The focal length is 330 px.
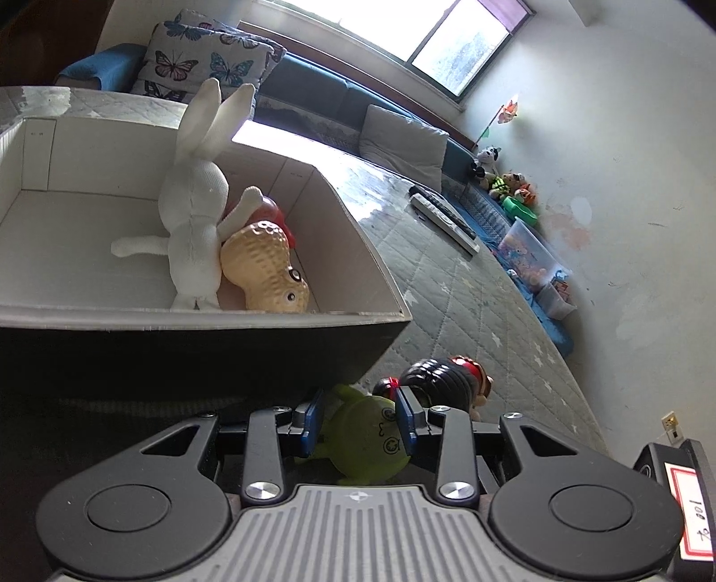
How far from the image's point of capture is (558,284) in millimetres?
1671

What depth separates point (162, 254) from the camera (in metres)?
0.19

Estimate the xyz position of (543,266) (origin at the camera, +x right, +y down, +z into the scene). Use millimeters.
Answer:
(1033, -275, 1663)

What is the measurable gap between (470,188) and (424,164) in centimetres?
49.7

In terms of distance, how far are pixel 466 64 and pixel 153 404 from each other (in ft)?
10.93

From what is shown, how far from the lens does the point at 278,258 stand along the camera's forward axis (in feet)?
0.62

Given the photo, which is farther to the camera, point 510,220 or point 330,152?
point 510,220

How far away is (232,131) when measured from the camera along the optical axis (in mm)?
210

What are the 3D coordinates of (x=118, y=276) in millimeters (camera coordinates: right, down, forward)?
(-156, -24, 171)

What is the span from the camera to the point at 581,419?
41.0 cm

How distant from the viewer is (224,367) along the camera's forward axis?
0.14 metres

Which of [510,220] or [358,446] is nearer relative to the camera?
[358,446]

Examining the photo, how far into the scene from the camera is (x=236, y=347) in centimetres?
13.2

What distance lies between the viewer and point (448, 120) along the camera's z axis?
2569 mm

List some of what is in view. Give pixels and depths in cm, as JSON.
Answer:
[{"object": "box", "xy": [224, 320], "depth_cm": 11.9}, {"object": "green toy", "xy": [367, 441], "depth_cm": 14.6}, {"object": "white rabbit", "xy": [195, 215], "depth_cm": 18.4}, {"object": "peanut toy", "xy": [264, 269], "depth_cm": 18.5}]

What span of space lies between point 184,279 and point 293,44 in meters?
2.15

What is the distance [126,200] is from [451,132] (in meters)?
2.78

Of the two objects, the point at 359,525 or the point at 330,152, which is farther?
the point at 330,152
